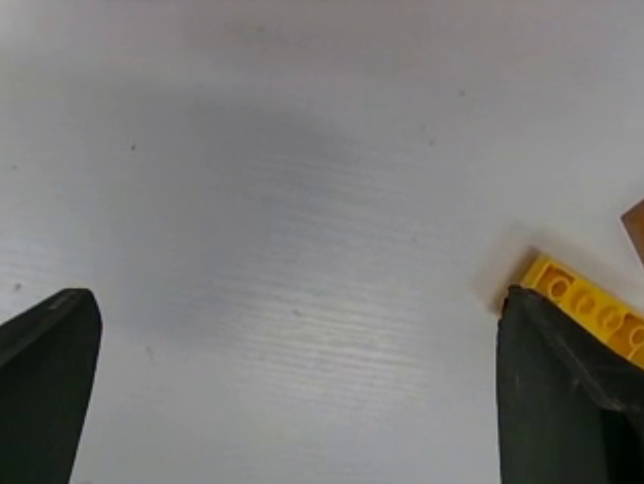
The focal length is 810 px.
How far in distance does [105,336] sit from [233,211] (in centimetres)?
6.3

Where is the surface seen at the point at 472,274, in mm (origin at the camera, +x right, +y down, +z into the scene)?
(59, 13, 320)

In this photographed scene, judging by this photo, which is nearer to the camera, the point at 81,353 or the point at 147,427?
the point at 81,353

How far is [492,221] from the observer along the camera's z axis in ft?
1.032

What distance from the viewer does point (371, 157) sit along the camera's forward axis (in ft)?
0.949

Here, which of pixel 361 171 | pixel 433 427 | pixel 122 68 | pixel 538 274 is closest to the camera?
pixel 122 68

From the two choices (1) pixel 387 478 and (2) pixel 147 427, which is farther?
(1) pixel 387 478

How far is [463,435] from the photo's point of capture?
1.139ft

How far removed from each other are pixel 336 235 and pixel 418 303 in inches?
1.85

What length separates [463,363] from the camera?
1.096ft

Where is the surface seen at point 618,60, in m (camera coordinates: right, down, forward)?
(0.112, -0.069, 0.307)

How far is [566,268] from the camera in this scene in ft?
1.025

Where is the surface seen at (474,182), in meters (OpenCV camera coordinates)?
(0.057, -0.023, 0.306)

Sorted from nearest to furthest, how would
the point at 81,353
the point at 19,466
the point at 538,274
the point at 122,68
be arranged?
the point at 19,466 → the point at 81,353 → the point at 122,68 → the point at 538,274

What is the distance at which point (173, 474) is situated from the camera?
0.311 m

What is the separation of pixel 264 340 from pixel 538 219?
11.7 cm

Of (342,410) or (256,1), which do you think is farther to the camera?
(342,410)

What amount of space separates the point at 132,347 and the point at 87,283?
30mm

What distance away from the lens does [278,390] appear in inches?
12.26

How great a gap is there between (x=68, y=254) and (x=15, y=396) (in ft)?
0.524

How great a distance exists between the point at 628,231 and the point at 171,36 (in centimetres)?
20.2

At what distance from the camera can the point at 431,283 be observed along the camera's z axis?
316 mm

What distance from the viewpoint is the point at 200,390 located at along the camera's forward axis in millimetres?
301
